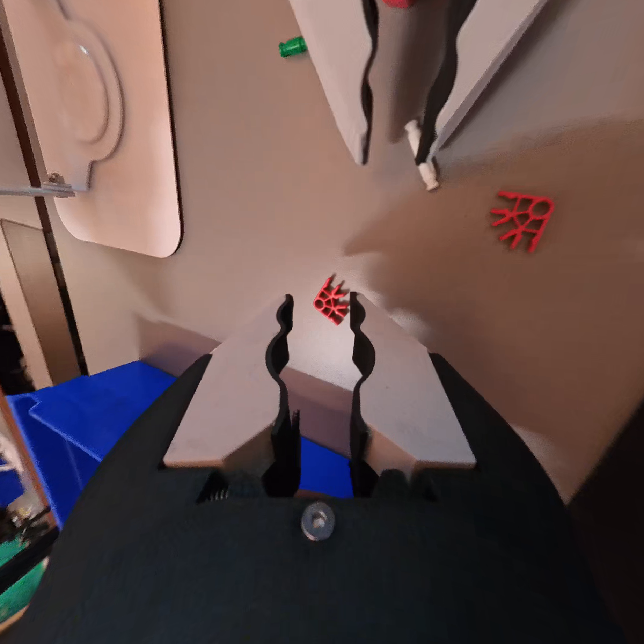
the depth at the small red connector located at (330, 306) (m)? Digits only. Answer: 0.190
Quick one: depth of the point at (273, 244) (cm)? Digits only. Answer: 19.8
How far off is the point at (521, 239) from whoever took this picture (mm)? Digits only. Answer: 139
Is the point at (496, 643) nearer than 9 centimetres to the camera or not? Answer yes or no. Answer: yes
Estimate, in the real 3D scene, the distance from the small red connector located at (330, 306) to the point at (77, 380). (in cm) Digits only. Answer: 25.1
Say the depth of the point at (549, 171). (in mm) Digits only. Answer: 128
